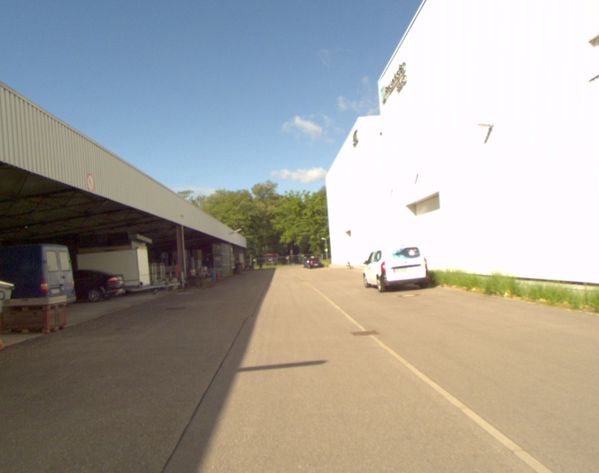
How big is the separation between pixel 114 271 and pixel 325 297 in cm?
1052

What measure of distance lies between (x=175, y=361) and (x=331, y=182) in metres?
65.1

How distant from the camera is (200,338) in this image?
9467mm

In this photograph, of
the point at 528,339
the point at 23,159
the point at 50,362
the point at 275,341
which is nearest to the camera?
the point at 50,362

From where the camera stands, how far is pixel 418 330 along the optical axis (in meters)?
10.1

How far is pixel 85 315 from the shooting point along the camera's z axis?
47.0 feet

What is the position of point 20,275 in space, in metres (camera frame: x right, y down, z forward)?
(-8.13, 1.13, 12.19)

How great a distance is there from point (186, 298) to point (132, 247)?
5.59 m

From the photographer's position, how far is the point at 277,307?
51.1 ft

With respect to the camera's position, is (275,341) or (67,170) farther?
(67,170)

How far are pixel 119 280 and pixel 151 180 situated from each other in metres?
4.83

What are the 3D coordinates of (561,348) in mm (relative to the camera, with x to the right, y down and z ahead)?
(4217, 1838, 7486)

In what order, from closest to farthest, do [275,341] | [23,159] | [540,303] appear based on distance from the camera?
[275,341] → [23,159] → [540,303]

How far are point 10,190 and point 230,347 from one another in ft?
48.4

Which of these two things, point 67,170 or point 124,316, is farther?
point 124,316

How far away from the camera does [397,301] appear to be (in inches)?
612

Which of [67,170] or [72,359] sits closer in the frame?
[72,359]

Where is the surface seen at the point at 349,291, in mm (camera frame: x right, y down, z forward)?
(2233, 2632, 21007)

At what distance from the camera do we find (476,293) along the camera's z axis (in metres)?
14.4

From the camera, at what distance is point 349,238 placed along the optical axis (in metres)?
57.6

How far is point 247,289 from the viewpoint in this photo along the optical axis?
24153mm

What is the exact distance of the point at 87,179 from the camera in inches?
524

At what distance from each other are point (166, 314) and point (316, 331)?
5.83m
